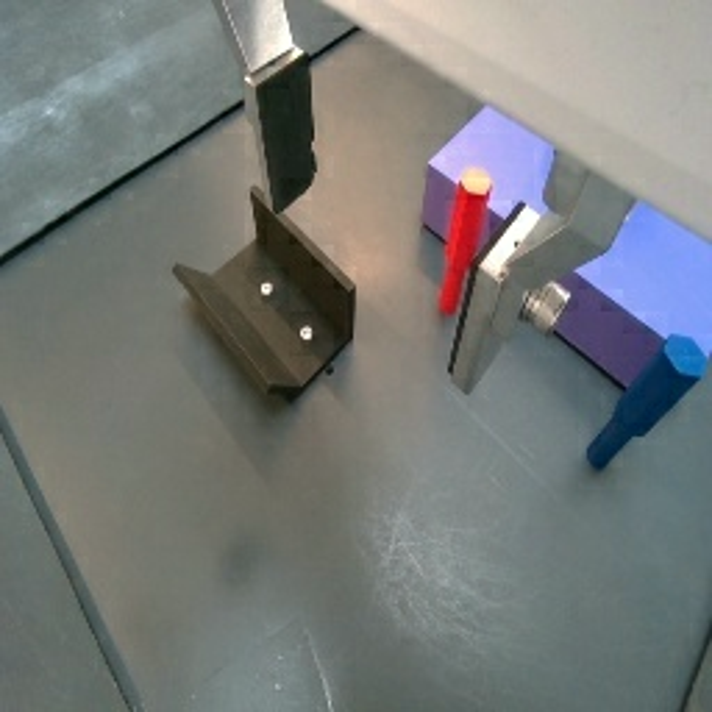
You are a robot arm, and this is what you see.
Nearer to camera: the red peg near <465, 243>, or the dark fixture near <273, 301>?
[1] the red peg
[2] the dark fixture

[1]

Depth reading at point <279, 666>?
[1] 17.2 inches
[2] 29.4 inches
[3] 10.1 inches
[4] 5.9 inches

[3]

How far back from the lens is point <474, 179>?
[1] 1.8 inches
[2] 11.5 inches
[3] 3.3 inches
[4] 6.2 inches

[2]

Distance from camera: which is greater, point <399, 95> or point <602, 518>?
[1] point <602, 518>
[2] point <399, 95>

[2]

